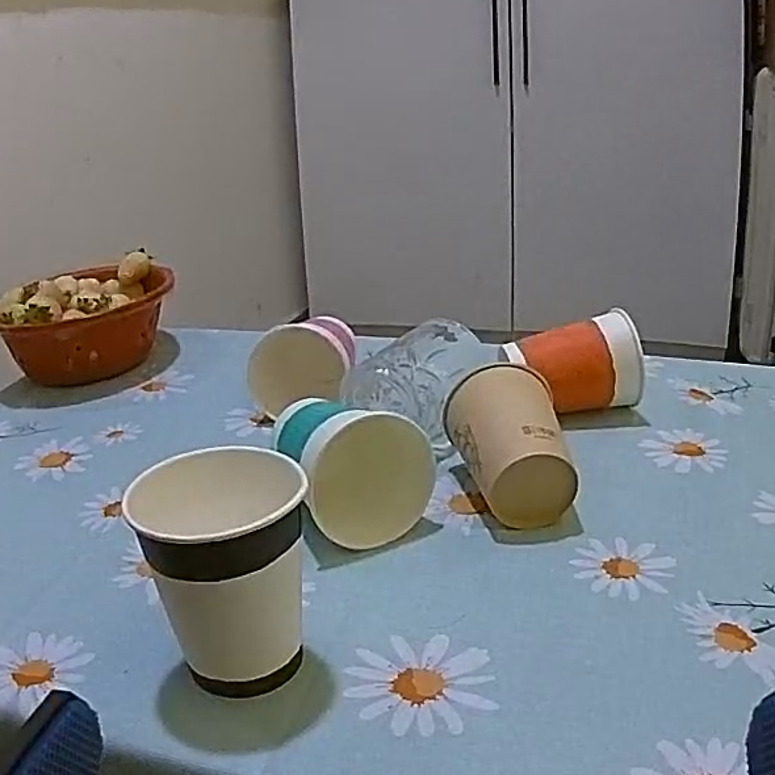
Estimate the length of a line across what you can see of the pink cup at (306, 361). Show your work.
Real size ≈ 8.2 cm
Edges: (247, 380), (354, 346)
Size in the image = √((354 - 247)² + (380 - 346)²) = 112 px
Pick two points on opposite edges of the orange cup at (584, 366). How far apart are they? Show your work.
Real size ≈ 6.4 cm
Edges: (572, 323), (598, 411)
Size in the image = √((598 - 572)² + (411 - 323)²) = 92 px
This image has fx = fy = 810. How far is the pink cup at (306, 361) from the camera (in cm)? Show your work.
Depth = focal length × real size / size in the image = 810 × 8.2 / 112 = 59.3 cm
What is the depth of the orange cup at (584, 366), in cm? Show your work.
Depth = focal length × real size / size in the image = 810 × 6.4 / 92 = 56.3 cm
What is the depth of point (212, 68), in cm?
141.4
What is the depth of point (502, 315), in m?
1.836
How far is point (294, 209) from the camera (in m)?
1.867
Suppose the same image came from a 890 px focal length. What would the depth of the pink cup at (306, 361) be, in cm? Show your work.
Depth = focal length × real size / size in the image = 890 × 8.2 / 112 = 65.2 cm
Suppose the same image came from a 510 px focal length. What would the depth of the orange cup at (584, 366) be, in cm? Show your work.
Depth = focal length × real size / size in the image = 510 × 6.4 / 92 = 35.5 cm
